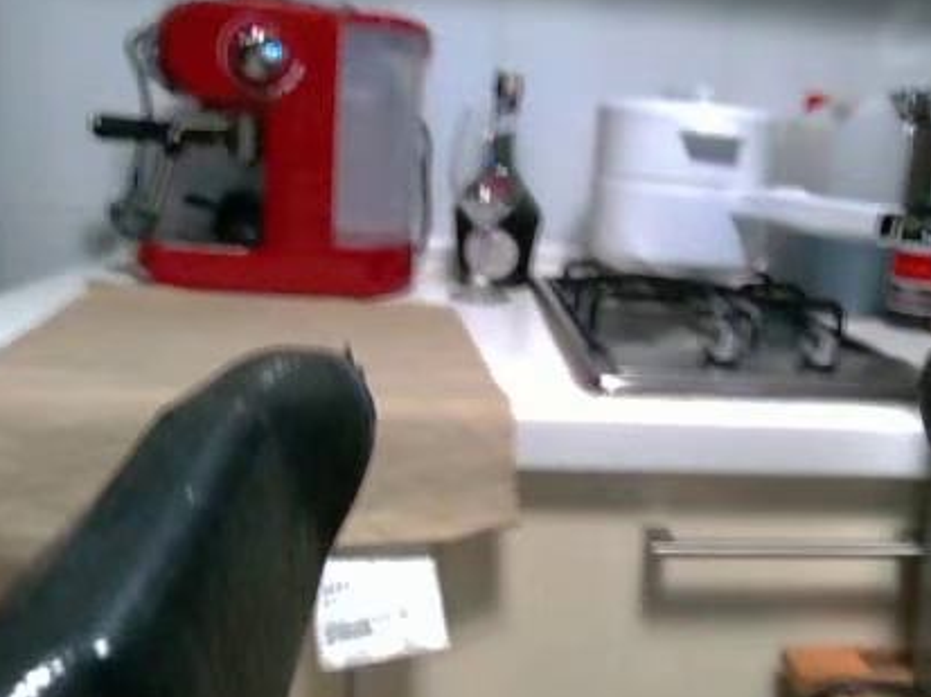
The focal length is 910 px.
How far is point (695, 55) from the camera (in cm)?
103.8
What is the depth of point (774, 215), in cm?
82.3
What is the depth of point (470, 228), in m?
0.923
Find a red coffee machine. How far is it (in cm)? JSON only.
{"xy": [303, 93], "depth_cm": 79.3}
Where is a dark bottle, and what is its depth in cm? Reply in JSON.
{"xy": [497, 213], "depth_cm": 89.6}
